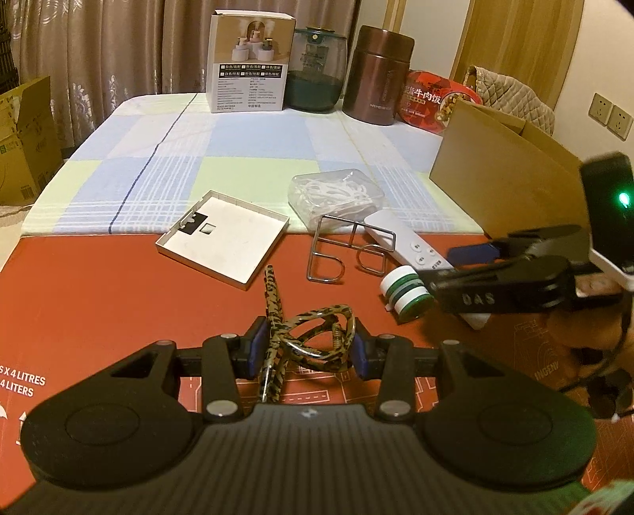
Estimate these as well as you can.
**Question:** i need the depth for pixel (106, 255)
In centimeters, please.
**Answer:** 21.4 centimeters.

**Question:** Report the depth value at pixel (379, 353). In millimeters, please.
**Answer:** 103 millimeters.

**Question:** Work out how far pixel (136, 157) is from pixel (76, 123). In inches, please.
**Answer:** 55.3 inches.

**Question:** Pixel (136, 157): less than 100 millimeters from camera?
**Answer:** No.

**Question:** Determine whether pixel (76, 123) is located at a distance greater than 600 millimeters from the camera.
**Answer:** Yes.

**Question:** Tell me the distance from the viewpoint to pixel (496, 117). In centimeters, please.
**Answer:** 35.0 centimeters.

